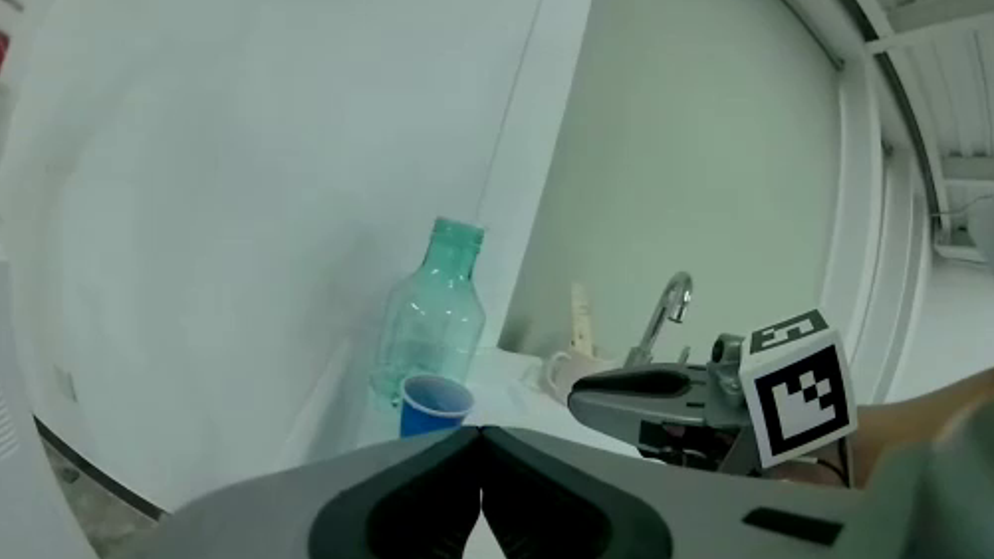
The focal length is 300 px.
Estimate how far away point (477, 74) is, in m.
0.43
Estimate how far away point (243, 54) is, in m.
0.37
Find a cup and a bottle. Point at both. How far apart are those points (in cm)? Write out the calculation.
Cup: at (439, 415), depth ≈ 25.4 cm
Bottle: at (433, 320), depth ≈ 34.1 cm
Difference in the image plane ≈ 7.7 cm
Depth difference = 34.1 - 25.4 = 8.7 cm
Distance = √(difference in the image plane² + depth difference²) = √(7.7² + 8.7²) = 11.6 cm
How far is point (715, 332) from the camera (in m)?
0.79
